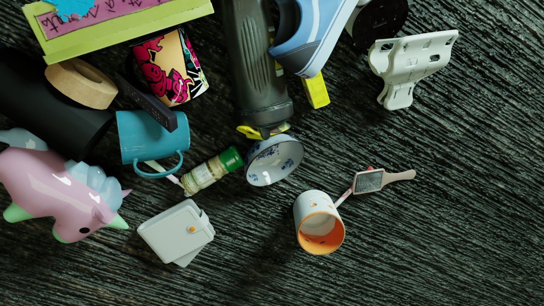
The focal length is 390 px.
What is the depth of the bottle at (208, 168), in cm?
67.5
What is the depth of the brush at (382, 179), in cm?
74.8
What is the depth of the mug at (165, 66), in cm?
58.5
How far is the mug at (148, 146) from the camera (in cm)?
60.7
